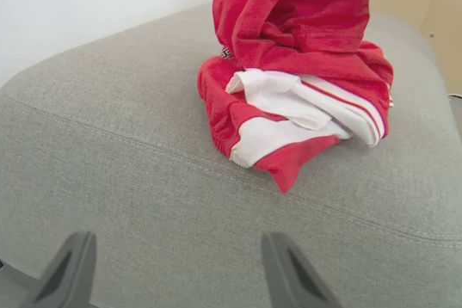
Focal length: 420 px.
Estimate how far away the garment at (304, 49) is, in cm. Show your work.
Real size ≈ 14.8 cm
Edge pixels: (199, 75), (362, 35)
Size in the image = √((362 - 199)² + (75 - 35)²) = 168 px
Distance = focal length · real size / size in the image = 420 · 14.8 / 168 = 37.0 cm
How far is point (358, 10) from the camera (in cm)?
36.0
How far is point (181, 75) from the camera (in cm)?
46.4
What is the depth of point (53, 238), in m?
0.456
